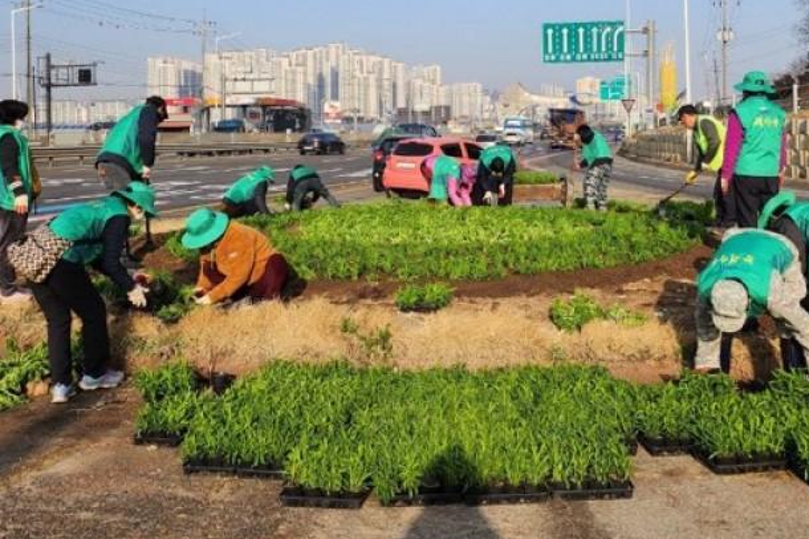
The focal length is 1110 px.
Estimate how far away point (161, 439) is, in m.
6.195
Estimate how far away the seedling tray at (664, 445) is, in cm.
587.5
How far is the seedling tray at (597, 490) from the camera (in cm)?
521.5
